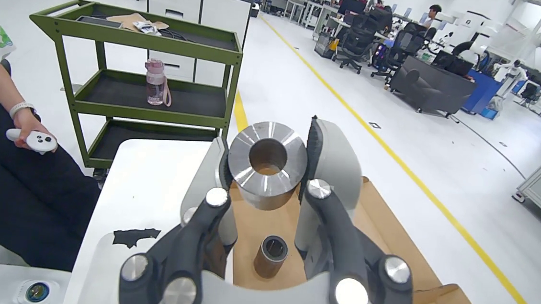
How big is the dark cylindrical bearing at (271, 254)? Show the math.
True span ≈ 8.0 cm
Endpoints: (261, 276), (280, 237)
Apparent span = √((280 - 261)² + (276 - 237)²) = 43 px
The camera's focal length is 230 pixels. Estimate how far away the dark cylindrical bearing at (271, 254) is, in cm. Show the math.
Depth = focal length × true span / apparent span = 230 × 8.0 / 43 = 42.8 cm
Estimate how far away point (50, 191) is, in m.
0.593
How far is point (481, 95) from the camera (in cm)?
349.8
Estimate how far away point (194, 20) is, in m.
1.607
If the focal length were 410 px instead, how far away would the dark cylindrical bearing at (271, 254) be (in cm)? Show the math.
Depth = focal length × true span / apparent span = 410 × 8.0 / 43 = 76.3 cm
